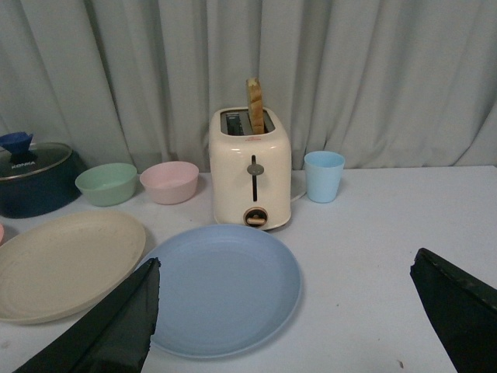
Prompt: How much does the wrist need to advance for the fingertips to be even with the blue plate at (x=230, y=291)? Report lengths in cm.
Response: Approx. 22.0 centimeters.

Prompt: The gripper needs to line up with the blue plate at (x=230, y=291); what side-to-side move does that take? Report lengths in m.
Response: 0.034 meters left, more or less.

